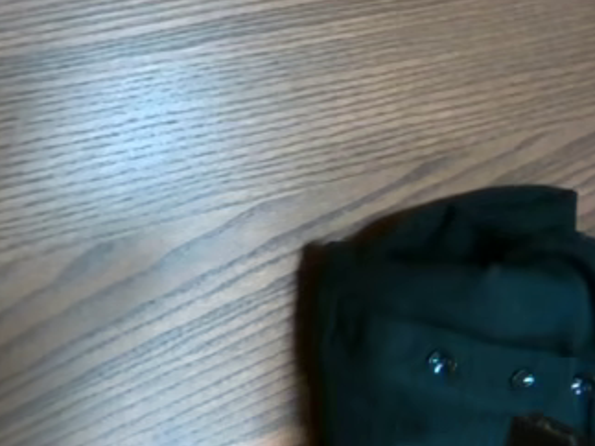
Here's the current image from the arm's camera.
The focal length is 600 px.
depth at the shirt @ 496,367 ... 26 centimetres.
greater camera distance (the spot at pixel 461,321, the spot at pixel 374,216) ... The spot at pixel 374,216.
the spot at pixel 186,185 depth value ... 29 centimetres.
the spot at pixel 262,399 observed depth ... 31 centimetres.
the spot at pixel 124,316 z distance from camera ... 28 centimetres.
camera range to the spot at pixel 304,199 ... 31 centimetres.
